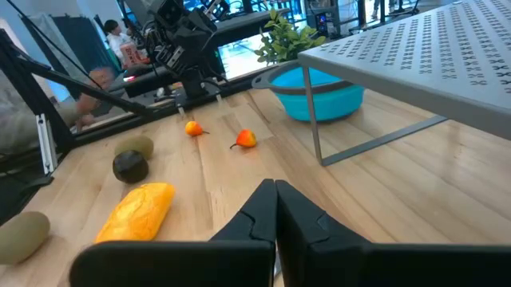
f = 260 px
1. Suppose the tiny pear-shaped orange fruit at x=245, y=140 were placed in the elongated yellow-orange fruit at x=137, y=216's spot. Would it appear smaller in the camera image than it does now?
no
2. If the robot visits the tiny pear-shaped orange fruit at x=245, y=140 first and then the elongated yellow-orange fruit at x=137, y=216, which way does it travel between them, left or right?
left
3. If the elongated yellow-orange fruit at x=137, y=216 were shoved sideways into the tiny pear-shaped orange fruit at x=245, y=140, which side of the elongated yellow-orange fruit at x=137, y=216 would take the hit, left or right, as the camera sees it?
right
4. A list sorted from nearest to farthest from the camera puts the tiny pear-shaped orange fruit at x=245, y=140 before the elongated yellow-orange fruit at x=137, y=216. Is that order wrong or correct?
wrong
